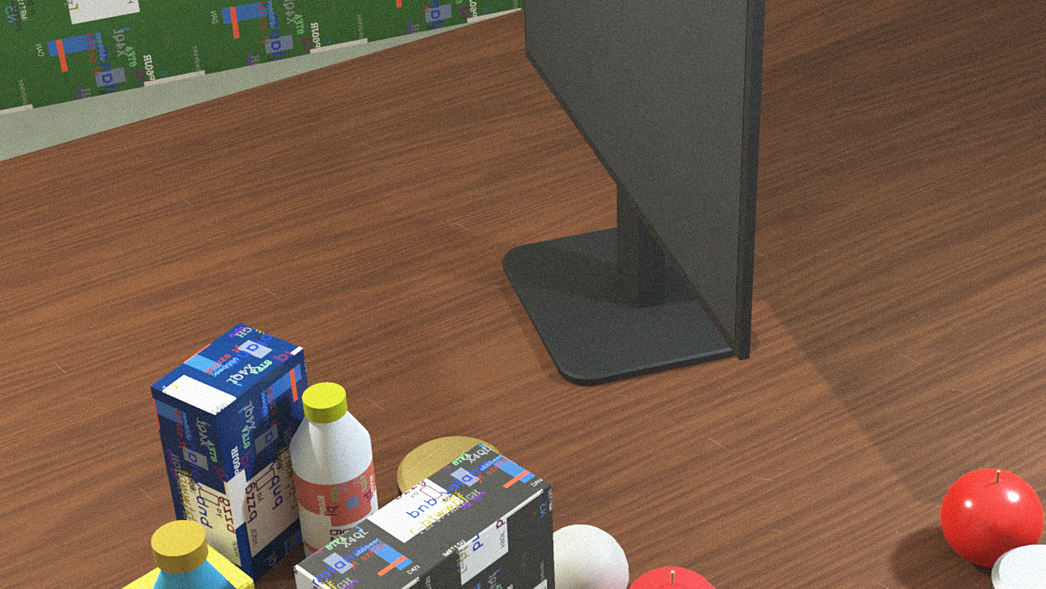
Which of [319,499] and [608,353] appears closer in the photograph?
[319,499]

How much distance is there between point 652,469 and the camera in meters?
1.32

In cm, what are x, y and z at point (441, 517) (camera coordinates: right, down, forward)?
(-4.7, 12.7, 97.1)

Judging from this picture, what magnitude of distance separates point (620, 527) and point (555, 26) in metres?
0.50

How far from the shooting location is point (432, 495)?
98.7cm

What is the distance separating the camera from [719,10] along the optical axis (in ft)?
3.72

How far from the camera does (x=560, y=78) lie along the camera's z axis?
1.55 m

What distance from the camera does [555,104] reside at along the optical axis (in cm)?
183.8

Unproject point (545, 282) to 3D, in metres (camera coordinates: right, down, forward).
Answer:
(0.020, -0.010, 1.528)

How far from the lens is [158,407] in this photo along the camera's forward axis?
3.848 ft

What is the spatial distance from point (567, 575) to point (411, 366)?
34.9 cm

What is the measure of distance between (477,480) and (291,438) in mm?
259

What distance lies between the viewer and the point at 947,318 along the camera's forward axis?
147.6cm

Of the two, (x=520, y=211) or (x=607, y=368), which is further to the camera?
(x=520, y=211)

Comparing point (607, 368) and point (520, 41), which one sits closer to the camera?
point (607, 368)

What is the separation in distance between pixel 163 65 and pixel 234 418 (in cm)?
239.9

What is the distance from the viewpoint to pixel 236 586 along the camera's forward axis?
117.0cm
